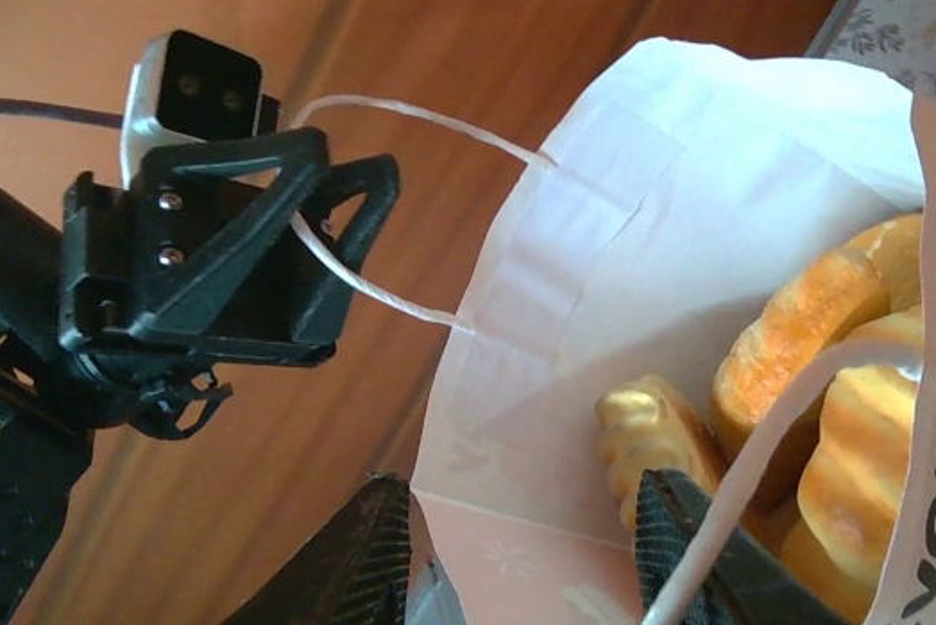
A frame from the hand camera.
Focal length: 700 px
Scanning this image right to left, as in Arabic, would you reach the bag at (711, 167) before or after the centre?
before
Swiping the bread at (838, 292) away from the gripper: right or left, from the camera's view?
right
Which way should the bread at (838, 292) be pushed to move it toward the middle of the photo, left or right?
left
